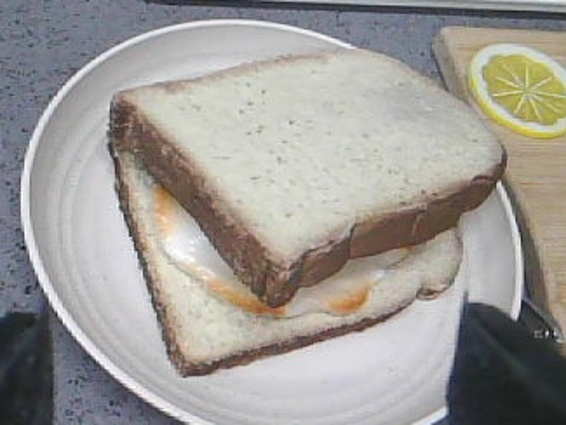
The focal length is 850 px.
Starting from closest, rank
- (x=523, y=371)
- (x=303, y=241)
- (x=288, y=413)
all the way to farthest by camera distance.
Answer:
(x=523, y=371)
(x=303, y=241)
(x=288, y=413)

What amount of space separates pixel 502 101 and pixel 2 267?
242mm

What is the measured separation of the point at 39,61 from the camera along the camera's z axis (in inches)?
14.82

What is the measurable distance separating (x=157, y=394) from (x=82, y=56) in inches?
6.79

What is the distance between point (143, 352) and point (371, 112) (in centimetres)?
13.0

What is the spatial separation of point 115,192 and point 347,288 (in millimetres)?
101

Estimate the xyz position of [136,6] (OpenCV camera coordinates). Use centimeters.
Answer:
(-7.2, -10.1, 41.3)

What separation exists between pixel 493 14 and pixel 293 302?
0.819 ft

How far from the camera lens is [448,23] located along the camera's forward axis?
1.531 feet

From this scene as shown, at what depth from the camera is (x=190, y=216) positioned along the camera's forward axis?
316mm

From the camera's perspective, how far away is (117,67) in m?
0.36

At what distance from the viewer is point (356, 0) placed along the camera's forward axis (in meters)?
0.45

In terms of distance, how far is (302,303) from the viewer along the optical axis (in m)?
0.32

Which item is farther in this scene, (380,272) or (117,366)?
(380,272)

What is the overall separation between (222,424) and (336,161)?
3.98 inches

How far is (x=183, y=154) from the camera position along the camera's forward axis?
30.1 cm

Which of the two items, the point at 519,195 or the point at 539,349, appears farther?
the point at 519,195

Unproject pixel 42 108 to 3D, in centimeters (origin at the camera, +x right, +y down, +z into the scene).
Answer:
(-10.3, -4.5, 36.2)

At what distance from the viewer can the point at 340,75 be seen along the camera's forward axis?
0.36 m

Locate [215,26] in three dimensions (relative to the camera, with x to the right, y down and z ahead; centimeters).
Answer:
(-3.1, -8.3, 37.9)

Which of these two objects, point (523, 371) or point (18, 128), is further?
point (18, 128)

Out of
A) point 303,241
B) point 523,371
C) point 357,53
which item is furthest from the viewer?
point 357,53

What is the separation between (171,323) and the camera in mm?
302
